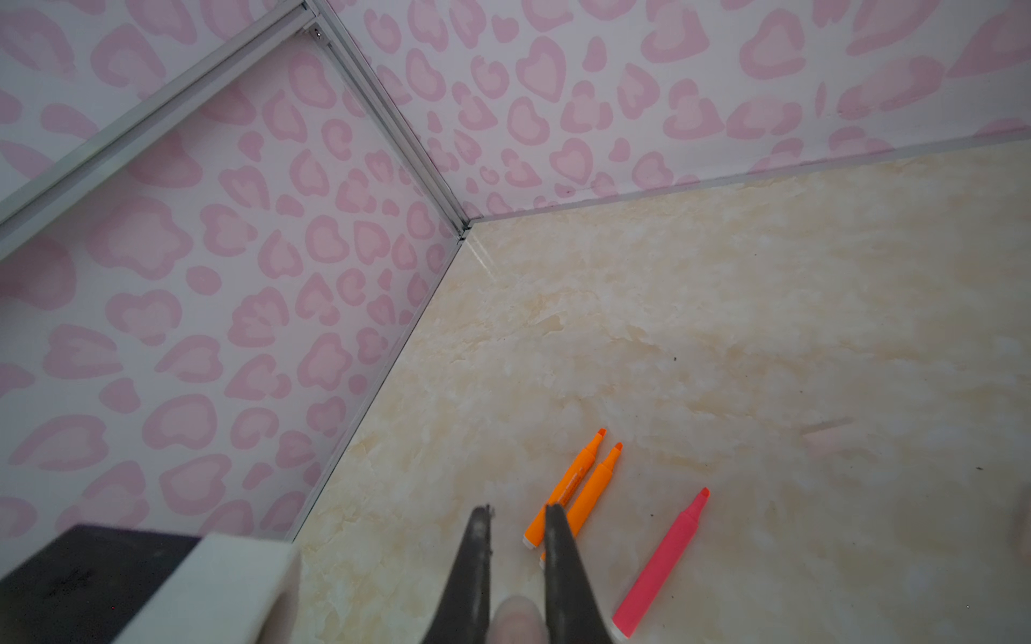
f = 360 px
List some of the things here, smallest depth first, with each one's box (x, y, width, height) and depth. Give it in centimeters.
pink marker: [613, 487, 97, 151]; 27.3 cm
orange marker: [567, 443, 55, 94]; 33.0 cm
orange marker: [523, 429, 83, 120]; 33.8 cm

